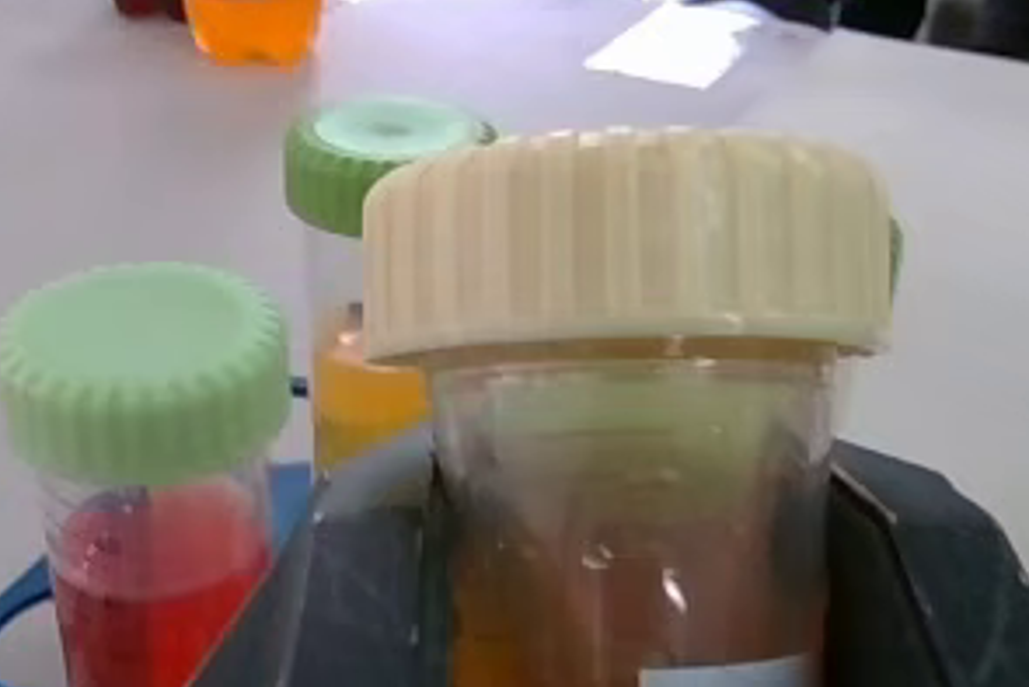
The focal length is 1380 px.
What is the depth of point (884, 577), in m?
0.077
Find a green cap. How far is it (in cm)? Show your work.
Position in the image: (141, 374)
Edge pixels: (3, 384), (288, 365)
Apparent size = √((288 - 3)² + (384 - 365)²) = 286 px
True size ≈ 3.3 cm
Depth = focal length × true size / apparent size = 1380 × 3.3 / 286 = 15.9 cm
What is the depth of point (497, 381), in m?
0.081
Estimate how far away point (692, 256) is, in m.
0.074
